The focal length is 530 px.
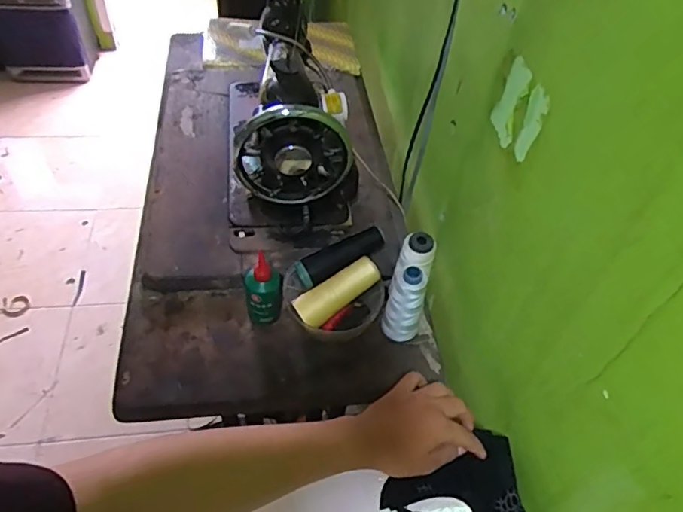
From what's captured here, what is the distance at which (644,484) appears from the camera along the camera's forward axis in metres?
0.37

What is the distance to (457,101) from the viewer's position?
71.1 cm

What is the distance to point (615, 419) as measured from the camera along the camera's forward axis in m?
0.40

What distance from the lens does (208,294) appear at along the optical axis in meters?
0.71

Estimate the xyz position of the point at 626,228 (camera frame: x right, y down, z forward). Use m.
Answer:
(0.206, -0.020, 0.385)

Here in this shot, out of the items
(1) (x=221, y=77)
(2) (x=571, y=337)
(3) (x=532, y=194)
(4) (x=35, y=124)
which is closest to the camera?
(2) (x=571, y=337)

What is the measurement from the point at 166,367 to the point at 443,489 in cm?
34.3

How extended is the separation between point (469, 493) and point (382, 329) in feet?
0.70

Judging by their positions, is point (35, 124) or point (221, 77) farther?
point (35, 124)

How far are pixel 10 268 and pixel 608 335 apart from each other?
1.79 meters

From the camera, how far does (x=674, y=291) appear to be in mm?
337

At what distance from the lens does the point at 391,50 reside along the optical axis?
107.7 centimetres

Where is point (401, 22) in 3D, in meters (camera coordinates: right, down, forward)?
(0.114, -0.442, 1.013)

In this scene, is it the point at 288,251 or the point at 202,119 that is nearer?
the point at 288,251

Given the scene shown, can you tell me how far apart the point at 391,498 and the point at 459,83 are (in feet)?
1.67

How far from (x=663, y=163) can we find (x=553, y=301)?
0.18 meters

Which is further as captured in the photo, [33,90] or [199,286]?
[33,90]

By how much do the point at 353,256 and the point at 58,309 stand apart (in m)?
1.24

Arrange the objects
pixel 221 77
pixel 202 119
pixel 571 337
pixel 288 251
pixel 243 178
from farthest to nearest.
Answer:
1. pixel 221 77
2. pixel 202 119
3. pixel 288 251
4. pixel 243 178
5. pixel 571 337

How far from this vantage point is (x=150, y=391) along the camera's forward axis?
62.0 cm

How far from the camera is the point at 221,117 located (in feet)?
3.07

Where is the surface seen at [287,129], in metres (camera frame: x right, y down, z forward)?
(-0.062, -0.144, 0.612)

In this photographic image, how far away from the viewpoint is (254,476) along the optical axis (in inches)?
15.68
